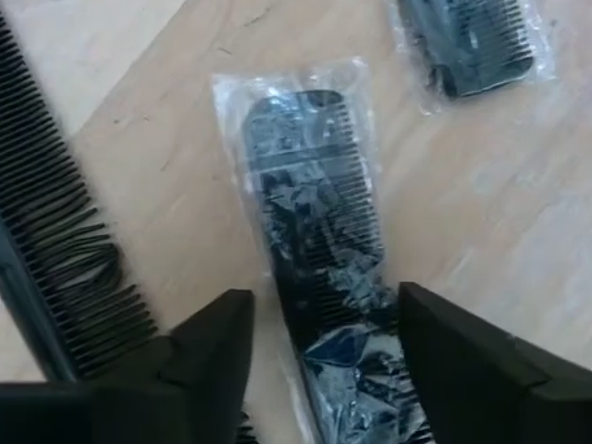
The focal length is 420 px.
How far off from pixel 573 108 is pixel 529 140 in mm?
13

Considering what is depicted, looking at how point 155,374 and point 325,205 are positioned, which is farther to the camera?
point 325,205

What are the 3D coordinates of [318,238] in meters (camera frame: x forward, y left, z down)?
(0.095, -0.005, 0.004)

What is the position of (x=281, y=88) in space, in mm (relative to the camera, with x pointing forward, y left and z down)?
(93, 3, -30)

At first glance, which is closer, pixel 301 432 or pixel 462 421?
pixel 462 421

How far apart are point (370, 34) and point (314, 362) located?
2.97 inches

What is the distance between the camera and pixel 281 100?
0.307 feet

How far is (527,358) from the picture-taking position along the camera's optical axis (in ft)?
0.220

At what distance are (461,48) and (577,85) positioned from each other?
29 mm

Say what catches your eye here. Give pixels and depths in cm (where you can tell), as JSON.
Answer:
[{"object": "clear wrap", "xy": [317, 233]}, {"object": "long bare black comb", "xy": [7, 208], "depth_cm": 9.1}]

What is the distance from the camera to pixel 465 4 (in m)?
0.094

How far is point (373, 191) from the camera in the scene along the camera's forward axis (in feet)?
0.320

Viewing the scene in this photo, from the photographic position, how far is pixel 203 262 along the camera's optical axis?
0.097 m

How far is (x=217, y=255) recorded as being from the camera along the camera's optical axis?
9.7 cm

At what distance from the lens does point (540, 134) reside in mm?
100

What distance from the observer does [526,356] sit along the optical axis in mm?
68
